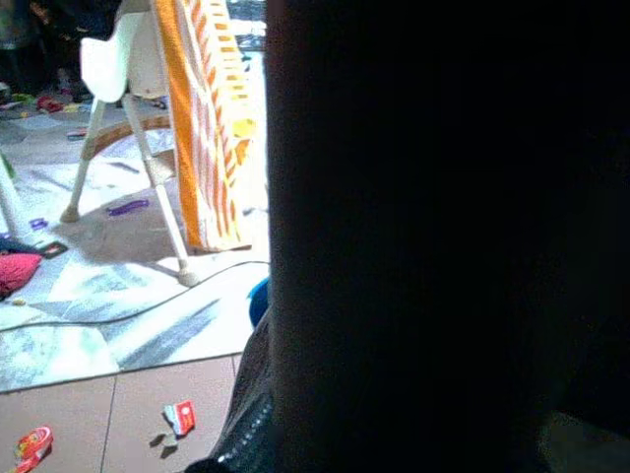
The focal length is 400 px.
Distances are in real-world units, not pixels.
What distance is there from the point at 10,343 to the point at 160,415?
0.47 m

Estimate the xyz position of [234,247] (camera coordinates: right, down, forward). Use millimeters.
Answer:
(-289, 58, 1379)

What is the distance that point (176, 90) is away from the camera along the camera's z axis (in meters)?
1.11

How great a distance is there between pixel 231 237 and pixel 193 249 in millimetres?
136

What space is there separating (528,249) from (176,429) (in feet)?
3.22

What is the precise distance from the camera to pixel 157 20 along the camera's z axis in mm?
1018

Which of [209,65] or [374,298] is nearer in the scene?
[374,298]

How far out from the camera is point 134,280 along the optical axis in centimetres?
122.9

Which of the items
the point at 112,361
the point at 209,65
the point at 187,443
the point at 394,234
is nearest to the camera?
the point at 394,234

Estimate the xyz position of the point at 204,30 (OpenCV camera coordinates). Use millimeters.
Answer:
(-313, -552, 1088)

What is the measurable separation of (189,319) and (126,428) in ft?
1.04

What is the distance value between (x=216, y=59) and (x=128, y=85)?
257 mm

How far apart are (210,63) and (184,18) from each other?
13.1 centimetres

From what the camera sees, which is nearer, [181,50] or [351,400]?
[351,400]

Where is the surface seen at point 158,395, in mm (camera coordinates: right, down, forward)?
(-373, 385, 925)

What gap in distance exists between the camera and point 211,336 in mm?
1072

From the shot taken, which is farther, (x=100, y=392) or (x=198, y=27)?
(x=198, y=27)

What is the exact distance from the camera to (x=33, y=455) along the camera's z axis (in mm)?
799

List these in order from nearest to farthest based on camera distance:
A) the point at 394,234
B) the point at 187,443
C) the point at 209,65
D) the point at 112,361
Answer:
1. the point at 394,234
2. the point at 187,443
3. the point at 112,361
4. the point at 209,65

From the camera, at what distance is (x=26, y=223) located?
4.265 feet

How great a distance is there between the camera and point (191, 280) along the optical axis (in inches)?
48.55

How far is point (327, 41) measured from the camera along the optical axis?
0.04 m

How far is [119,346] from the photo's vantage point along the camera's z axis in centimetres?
102.7
